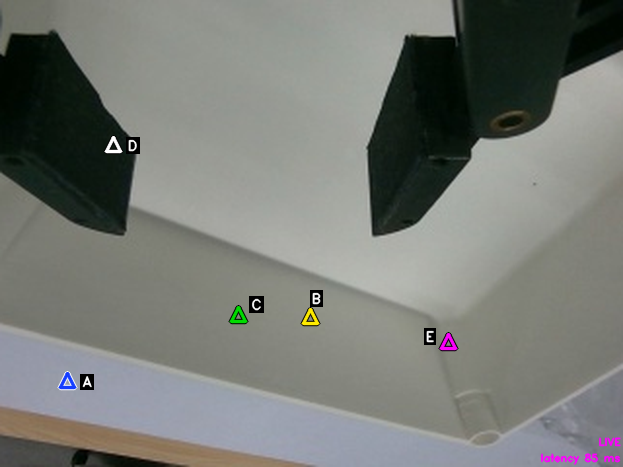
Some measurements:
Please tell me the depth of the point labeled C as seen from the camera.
21.5cm
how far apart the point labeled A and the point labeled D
29.4cm
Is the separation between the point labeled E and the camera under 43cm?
yes
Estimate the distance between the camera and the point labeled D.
9.1cm
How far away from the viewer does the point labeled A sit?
31.1cm
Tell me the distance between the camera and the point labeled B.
24.0cm
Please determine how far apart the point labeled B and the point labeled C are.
4.5cm
